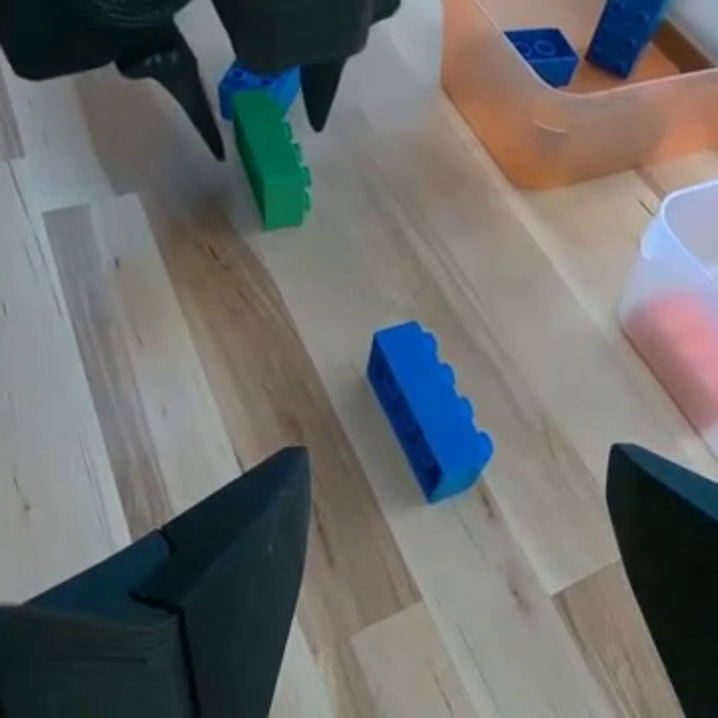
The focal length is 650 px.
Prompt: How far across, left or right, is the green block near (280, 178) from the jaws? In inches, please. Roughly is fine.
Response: Just about 3 in to the left.

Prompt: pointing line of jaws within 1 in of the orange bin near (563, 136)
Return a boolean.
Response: False

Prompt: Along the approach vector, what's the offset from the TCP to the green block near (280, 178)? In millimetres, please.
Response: 206 mm in the pointing direction.

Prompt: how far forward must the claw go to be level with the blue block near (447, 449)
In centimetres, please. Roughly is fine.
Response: Close to 11 cm.

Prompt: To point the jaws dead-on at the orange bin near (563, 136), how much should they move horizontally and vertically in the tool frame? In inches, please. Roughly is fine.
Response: Move 3 in to the right and 2 in up.

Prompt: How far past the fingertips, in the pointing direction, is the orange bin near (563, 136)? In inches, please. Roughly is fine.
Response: 9 in.

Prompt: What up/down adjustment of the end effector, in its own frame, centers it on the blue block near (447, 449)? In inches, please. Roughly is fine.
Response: It's 2 in down.

